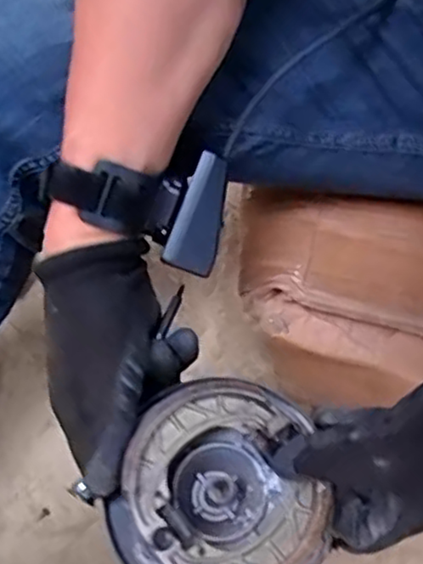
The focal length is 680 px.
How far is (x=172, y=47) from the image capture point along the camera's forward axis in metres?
0.35

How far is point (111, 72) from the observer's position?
34.3 cm

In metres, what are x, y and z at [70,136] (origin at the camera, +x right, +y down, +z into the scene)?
(-0.072, -0.075, 0.354)

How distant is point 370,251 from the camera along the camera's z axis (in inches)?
19.17

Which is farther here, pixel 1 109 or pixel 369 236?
pixel 369 236

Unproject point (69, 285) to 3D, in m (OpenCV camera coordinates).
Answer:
(-0.074, 0.002, 0.356)

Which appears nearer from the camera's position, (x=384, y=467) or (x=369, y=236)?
(x=384, y=467)

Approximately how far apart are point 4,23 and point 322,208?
0.25 m

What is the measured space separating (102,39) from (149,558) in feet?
0.89

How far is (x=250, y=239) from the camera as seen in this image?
1.702ft

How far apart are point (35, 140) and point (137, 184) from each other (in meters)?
0.10

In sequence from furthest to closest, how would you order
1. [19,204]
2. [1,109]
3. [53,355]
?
[19,204]
[1,109]
[53,355]

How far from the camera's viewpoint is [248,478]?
397mm

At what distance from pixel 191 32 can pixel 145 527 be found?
255 mm

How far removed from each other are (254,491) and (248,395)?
5.9cm

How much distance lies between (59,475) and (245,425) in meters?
0.35

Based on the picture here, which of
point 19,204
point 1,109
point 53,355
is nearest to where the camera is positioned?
point 53,355

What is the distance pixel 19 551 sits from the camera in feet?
2.11

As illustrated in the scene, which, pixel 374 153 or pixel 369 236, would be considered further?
pixel 369 236

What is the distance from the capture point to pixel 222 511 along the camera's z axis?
39.6 centimetres

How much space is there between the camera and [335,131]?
1.403 ft

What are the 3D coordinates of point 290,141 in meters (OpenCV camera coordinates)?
(0.051, -0.091, 0.435)

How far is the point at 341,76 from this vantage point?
411mm
